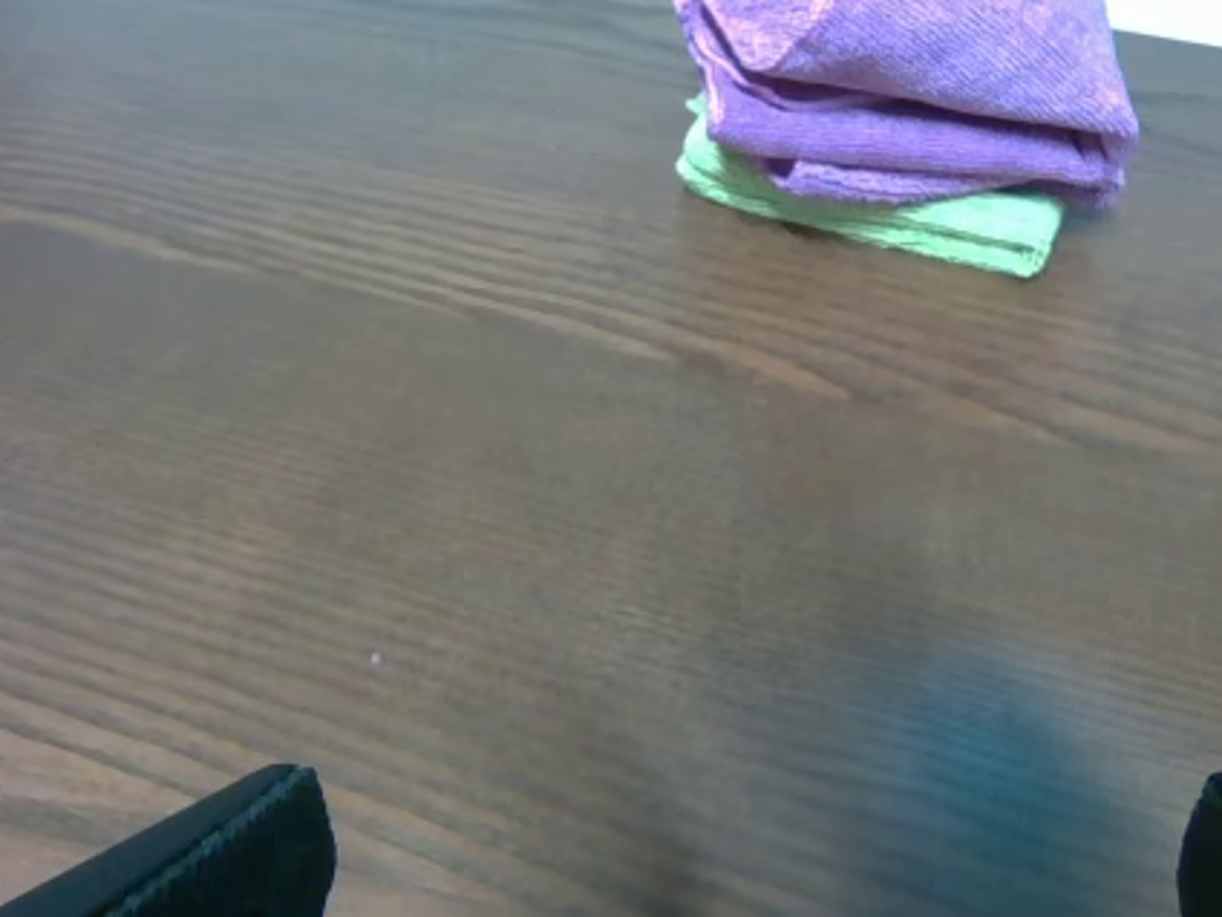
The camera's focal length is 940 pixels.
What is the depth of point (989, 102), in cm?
31.1
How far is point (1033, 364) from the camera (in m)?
0.333
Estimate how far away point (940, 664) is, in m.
0.249
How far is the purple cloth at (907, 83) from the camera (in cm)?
32.2
